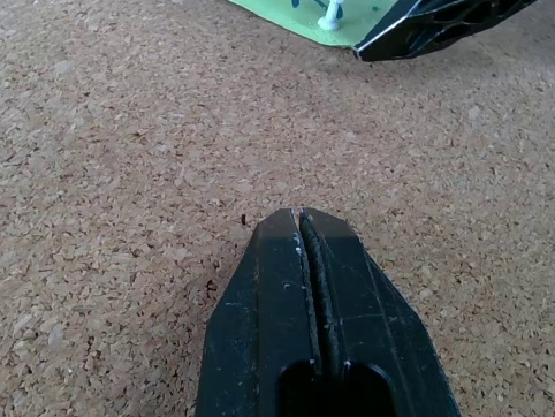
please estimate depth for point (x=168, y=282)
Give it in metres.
~0.099 m
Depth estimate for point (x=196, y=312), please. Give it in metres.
~0.096 m
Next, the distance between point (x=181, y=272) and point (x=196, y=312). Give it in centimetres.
~1.0 cm
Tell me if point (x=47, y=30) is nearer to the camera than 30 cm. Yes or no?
yes
